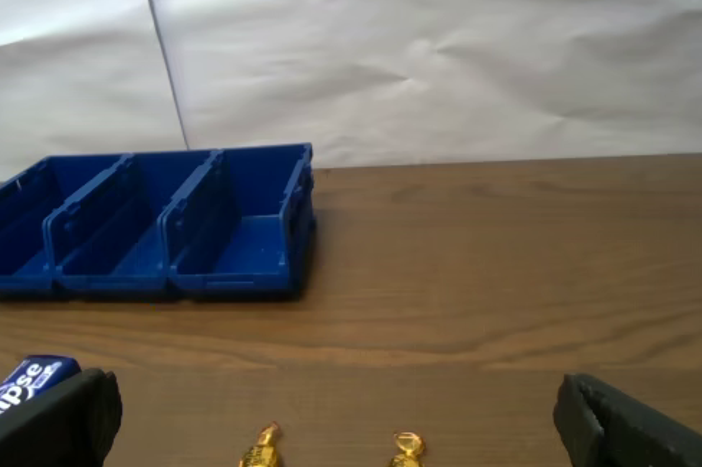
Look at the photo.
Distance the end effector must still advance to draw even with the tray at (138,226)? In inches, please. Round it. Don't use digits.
Fourteen inches

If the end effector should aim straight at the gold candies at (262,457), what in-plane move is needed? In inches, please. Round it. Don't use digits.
Left by two inches, then down by six inches

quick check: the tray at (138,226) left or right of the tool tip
Left

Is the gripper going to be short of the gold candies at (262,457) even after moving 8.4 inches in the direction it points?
No

